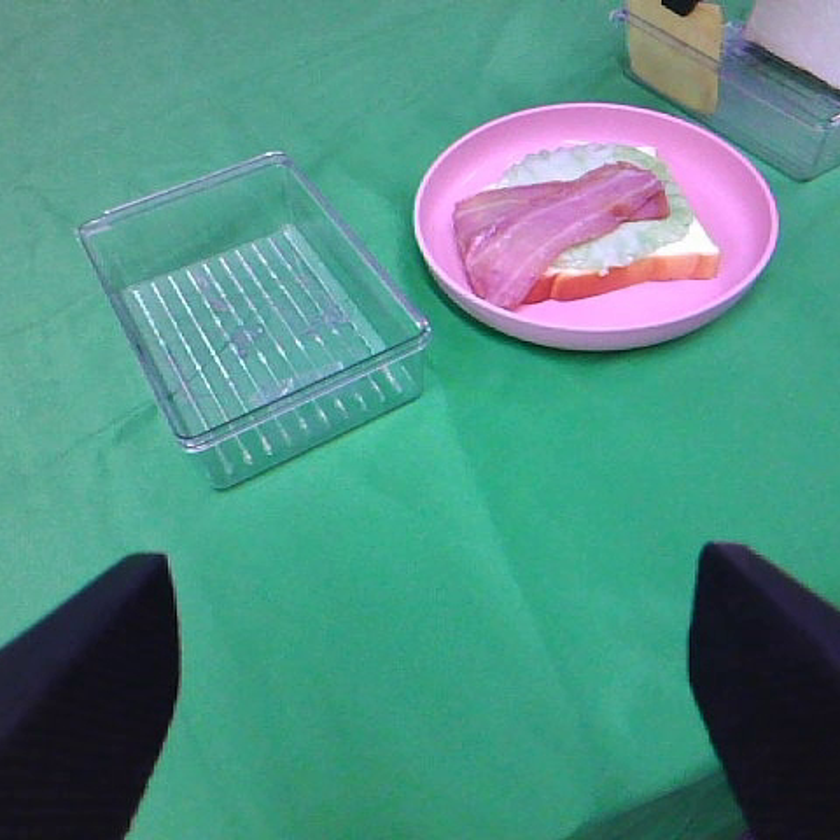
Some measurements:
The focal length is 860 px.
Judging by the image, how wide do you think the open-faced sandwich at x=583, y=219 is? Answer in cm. 13.9
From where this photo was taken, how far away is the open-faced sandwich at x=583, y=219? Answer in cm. 50.3
